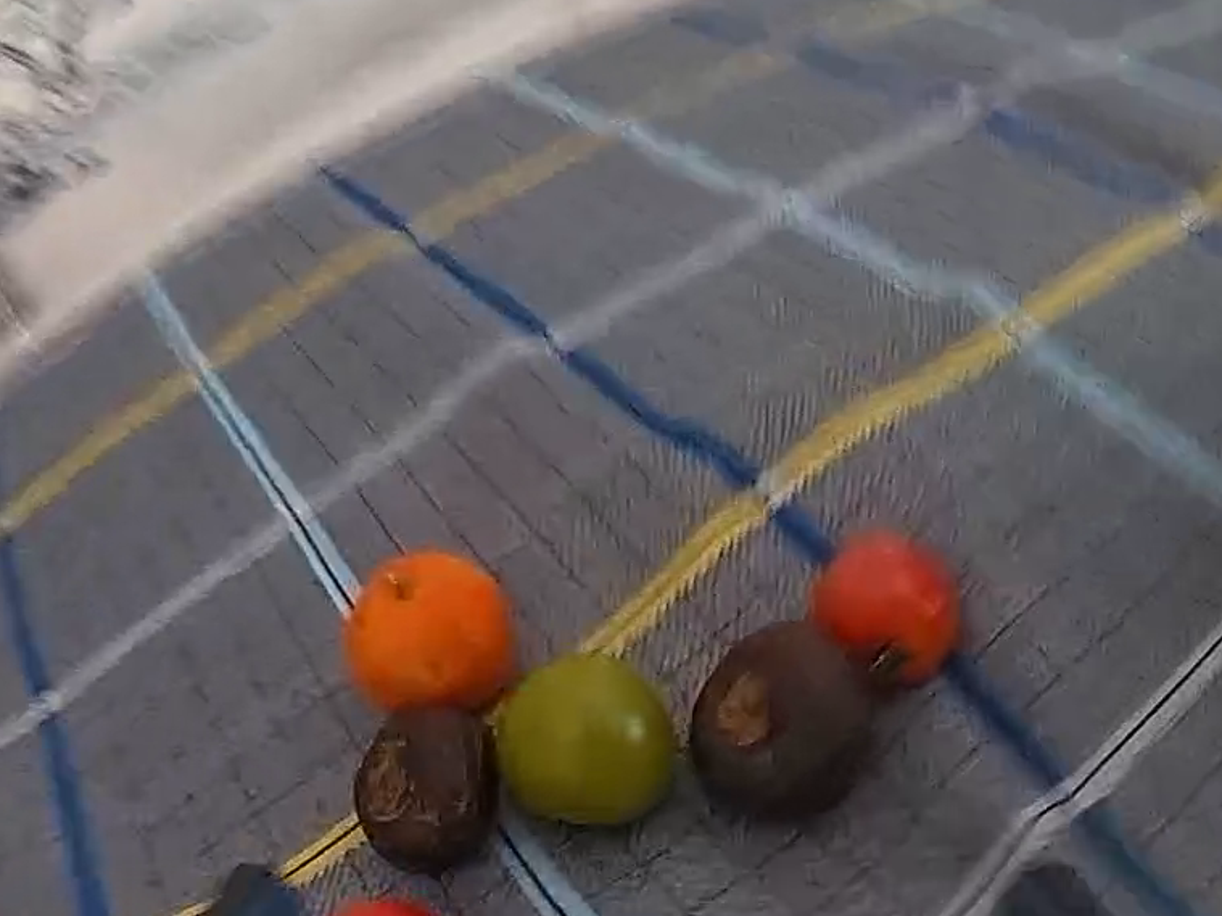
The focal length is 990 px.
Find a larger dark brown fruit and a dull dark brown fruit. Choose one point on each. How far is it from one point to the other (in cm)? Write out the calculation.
Larger dark brown fruit: at (783, 717), depth: about 19.5 cm
Dull dark brown fruit: at (429, 789), depth: about 20.6 cm
Gap in the image plane: about 7.6 cm
Depth gap = 20.6 - 19.5 = 1.1 cm
Straight-line distance = sqrt(gap in the image plane^2 + depth gap^2) = sqrt(7.6^2 + 1.1^2) = 7.7 cm
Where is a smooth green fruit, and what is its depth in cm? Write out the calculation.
Position in the image: (585, 738)
Edge pixels: (495, 740), (678, 740)
Apparent size = 678 - 495 = 183 px
True size: about 3.8 cm
Distance from the camera = focal length * true size / apparent size = 990 * 3.8 / 183 = 20.6 cm
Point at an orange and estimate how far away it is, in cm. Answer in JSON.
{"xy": [429, 628], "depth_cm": 22.3}
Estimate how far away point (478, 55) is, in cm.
49.8
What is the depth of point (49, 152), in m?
0.49
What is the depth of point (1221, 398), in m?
0.26
